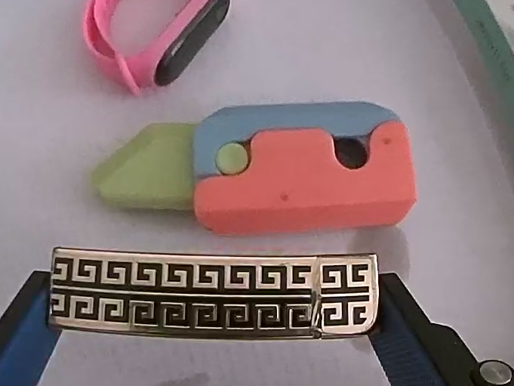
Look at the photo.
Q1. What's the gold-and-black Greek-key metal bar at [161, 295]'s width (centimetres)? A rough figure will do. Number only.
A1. 2

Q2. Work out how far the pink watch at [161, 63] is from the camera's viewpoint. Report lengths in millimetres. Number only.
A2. 154

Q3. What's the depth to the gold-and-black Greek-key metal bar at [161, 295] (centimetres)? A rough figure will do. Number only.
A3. 10

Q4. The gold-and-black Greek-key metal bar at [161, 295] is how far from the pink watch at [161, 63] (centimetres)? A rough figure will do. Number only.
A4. 8

